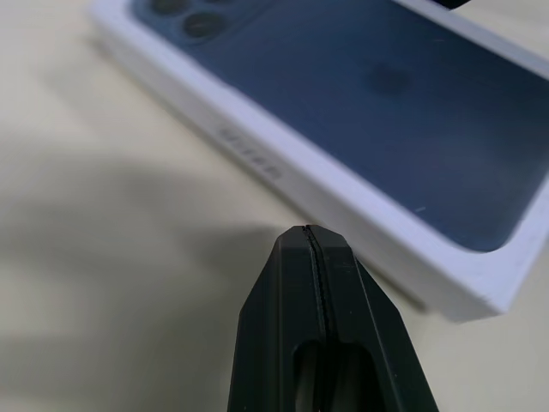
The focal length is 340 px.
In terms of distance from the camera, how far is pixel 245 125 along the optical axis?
0.297 ft

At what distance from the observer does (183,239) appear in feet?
0.36

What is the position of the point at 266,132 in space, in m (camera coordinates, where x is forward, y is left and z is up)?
(0.090, 0.002, 0.020)

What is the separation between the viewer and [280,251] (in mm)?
75

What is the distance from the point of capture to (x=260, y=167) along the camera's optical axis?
10.9 cm

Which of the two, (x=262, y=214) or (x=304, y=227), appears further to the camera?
(x=262, y=214)

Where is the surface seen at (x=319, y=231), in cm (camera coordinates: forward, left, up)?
(8.0, -1.0, -0.5)

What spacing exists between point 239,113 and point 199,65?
21 millimetres

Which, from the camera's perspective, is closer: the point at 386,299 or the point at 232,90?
the point at 386,299

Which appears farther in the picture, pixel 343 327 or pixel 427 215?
pixel 427 215

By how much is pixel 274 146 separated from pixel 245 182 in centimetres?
3.7

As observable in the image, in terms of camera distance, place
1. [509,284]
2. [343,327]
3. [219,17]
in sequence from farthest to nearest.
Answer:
[219,17] > [509,284] > [343,327]

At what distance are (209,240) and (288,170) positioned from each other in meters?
0.04

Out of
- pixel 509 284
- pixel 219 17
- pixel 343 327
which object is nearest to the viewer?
pixel 343 327

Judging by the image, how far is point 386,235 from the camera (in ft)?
0.27

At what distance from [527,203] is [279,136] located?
68 mm

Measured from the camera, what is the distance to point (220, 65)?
0.10 m

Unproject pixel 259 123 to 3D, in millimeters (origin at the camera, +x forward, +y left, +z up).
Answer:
(91, 4, 23)

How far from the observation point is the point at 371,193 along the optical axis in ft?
0.28

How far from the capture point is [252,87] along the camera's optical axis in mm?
97

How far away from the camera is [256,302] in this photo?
0.07 metres

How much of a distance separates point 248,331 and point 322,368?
15mm

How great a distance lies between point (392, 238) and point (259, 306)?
0.04 meters
